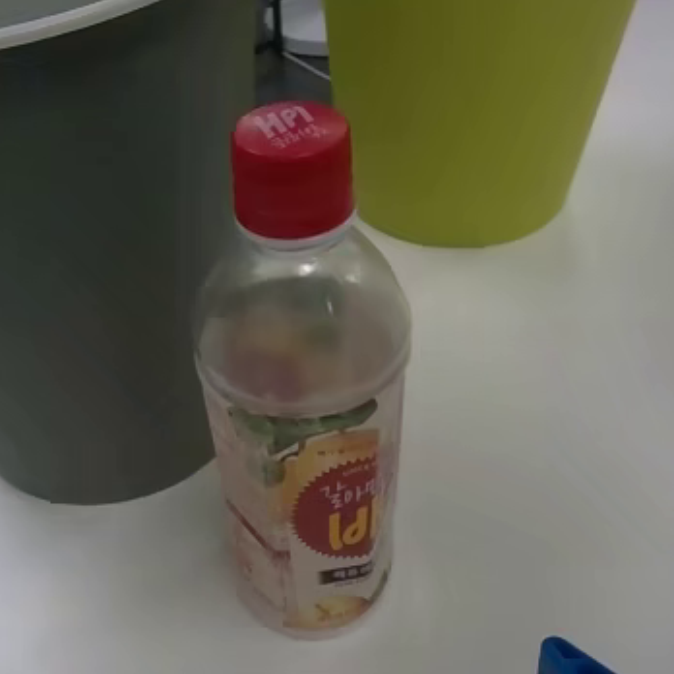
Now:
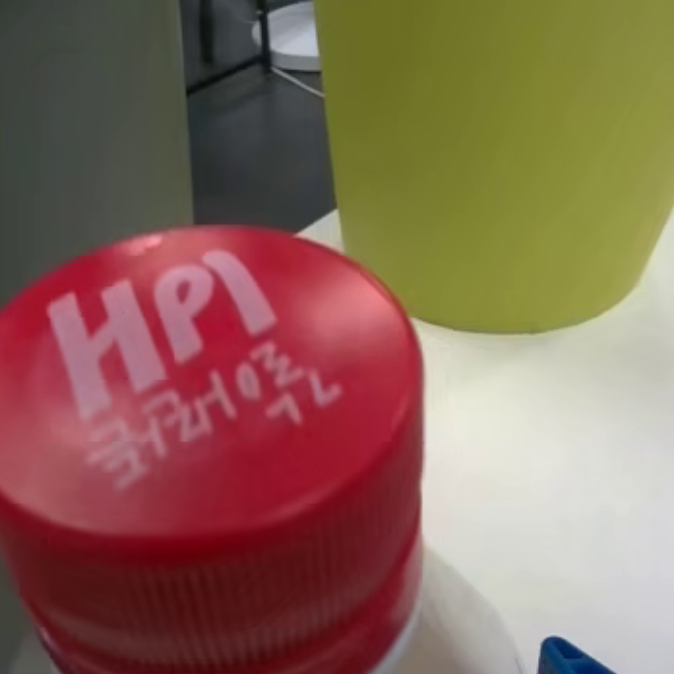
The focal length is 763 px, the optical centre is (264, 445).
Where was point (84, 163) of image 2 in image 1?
[221, 91]
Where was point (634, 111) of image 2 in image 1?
[540, 80]
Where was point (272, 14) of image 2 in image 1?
[283, 1]
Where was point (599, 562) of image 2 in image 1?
[512, 381]
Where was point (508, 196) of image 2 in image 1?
[459, 139]
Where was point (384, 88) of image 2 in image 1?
[374, 64]
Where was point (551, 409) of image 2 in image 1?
[490, 292]
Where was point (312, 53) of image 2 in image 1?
[318, 39]
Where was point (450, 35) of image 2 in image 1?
[416, 28]
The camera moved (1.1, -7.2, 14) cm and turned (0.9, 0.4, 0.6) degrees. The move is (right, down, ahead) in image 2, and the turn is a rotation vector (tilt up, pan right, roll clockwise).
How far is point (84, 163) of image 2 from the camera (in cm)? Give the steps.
Same point in image 1: (221, 91)
Lens distortion: small
With the camera's turn undone = (221, 91) rotated by (-0.9, -0.4, -0.6) degrees = (212, 106)
Shift in x = 212 - 84 = 128 px
Pixels from centre = 212 - 264 = -52 px
Depth = (focal length * move right - pixels from centre * move ahead) / shift = (763 * 1.1 - (-52) * 14) / 128 = (839.3 - (-728)) / 128 = 1567.3 / 128 = 12.2 cm
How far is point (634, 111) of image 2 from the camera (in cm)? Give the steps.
Same point in image 1: (540, 80)
Lens distortion: small
With the camera's turn undone = (540, 80) rotated by (-0.9, -0.4, -0.6) degrees = (528, 93)
Shift in x = 528 - 634 = -106 px
Pixels from centre = 528 - 264 = 264 px
Depth = (focal length * move right - pixels from centre * move ahead) / shift = (763 * 1.1 - 264 * 14) / (-106) = (839.3 - 3696) / (-106) = -2856.7 / (-106) = 26.9 cm
